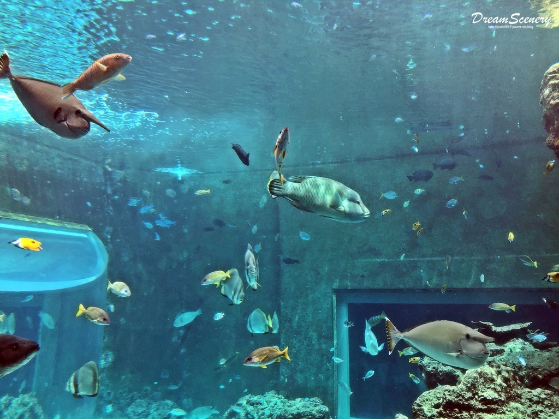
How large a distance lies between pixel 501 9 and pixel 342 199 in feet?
28.1

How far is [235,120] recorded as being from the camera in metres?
12.9

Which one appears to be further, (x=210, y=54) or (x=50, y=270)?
(x=50, y=270)

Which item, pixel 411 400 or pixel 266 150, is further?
pixel 266 150

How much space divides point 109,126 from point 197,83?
6040 millimetres

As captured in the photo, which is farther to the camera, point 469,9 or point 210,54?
point 210,54

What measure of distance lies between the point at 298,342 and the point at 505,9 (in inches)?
443

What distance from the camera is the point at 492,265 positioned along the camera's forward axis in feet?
28.5

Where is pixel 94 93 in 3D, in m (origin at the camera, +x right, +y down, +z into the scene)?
(-6.86, -4.33, 10.88)

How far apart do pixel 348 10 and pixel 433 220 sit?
684 cm

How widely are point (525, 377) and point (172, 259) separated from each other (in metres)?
13.5

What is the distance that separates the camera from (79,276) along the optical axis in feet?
46.1

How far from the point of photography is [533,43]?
8.22 metres

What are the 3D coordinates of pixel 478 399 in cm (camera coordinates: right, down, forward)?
(213, 204, 314)

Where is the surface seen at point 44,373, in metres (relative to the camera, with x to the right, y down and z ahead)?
(-10.01, 6.99, 12.48)

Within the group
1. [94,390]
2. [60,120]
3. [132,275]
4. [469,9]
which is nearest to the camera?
[60,120]

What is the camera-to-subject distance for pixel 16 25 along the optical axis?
325 inches

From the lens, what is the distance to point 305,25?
7938 mm

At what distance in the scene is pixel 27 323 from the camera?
33.0 m

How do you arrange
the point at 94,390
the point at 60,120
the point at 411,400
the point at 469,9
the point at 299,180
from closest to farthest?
the point at 60,120, the point at 299,180, the point at 94,390, the point at 469,9, the point at 411,400

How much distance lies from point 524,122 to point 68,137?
1194 cm

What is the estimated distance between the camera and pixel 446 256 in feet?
29.8

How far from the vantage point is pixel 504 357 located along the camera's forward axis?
177 inches
